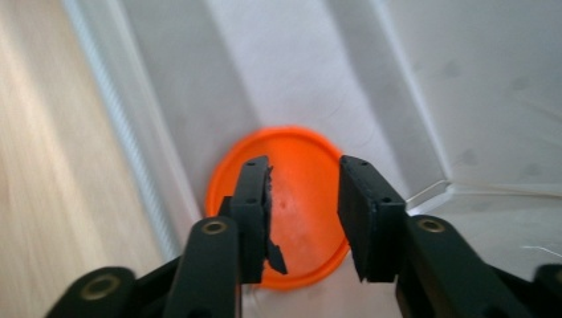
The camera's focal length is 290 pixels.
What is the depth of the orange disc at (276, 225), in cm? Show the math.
Physical size ≈ 13.9 cm
Edge pixels: (268, 128), (282, 289)
Size in the image = √((282 − 268)² + (289 − 128)²) = 162 px
Distance = focal length × physical size / size in the image = 290 × 13.9 / 162 = 24.9 cm
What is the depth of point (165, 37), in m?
0.278
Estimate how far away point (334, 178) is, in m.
0.263
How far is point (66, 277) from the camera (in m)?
0.244
